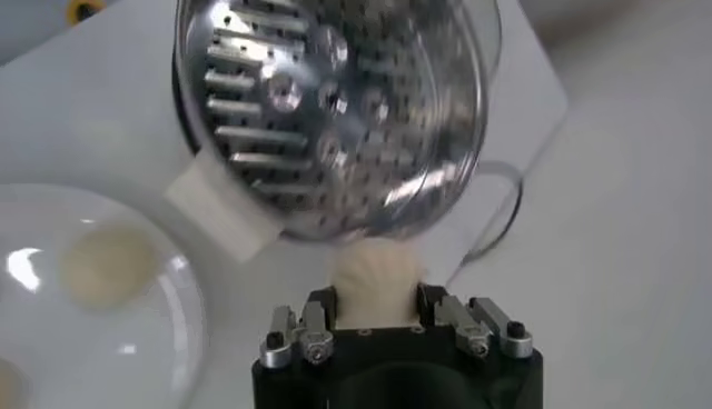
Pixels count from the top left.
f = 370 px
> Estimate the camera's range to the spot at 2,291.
approx. 14.2 in
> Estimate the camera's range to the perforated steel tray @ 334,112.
approx. 14.9 in
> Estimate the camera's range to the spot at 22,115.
approx. 14.8 in
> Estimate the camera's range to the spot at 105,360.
approx. 15.7 in
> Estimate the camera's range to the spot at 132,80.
approx. 16.8 in
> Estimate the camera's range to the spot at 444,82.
approx. 16.2 in
